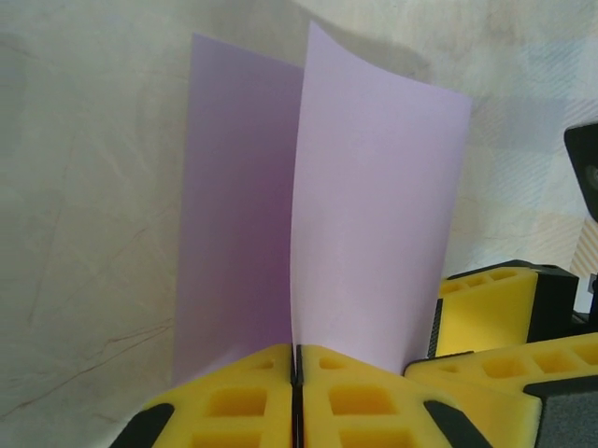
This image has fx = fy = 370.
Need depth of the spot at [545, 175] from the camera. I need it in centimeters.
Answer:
29.1cm
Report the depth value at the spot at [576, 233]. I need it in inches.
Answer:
18.8in
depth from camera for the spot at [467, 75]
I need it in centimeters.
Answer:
15.6cm
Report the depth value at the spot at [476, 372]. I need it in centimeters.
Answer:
10.4cm
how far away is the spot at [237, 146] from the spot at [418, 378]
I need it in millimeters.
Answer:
88mm
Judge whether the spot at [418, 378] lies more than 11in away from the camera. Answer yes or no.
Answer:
No
